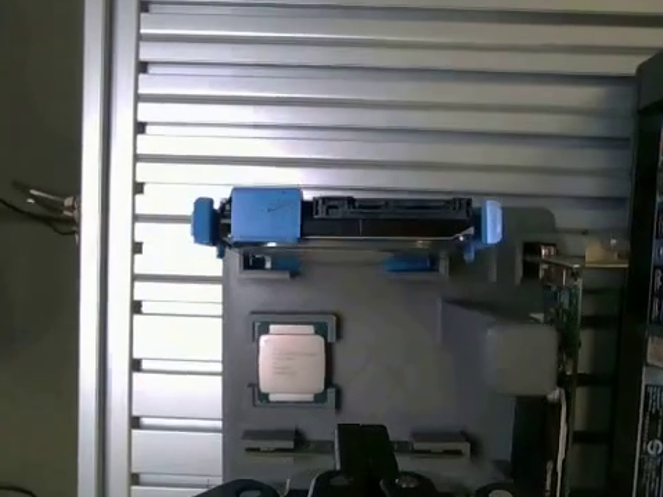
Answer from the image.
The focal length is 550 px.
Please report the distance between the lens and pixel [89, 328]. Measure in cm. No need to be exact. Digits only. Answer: 36
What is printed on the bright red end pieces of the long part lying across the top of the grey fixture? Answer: The end pieces of that long part are blue, not red.
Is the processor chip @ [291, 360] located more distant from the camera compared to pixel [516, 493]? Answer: Yes.
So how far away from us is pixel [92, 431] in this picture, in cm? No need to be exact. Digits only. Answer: 36
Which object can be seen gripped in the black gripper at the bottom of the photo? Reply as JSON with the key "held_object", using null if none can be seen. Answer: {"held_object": null}
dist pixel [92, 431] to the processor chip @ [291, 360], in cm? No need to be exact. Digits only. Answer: 15
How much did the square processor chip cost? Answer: Can't tell from the photo
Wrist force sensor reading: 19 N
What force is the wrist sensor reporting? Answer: The wrist sensor is reporting a force of 19 N.
